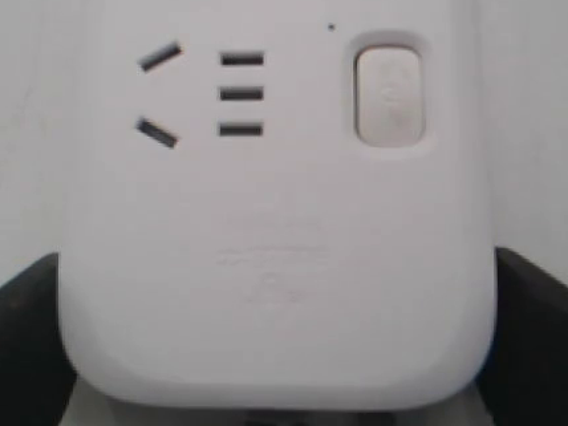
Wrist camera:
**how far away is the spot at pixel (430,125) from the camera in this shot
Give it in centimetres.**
10.8 centimetres.

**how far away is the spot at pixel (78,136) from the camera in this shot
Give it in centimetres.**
11.4 centimetres.

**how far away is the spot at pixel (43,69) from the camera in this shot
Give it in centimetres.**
14.2 centimetres.

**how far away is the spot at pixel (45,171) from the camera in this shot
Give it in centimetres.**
14.0 centimetres.

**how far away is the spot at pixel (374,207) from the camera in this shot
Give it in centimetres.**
10.6 centimetres.

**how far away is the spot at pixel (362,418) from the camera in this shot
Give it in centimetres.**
13.0 centimetres.

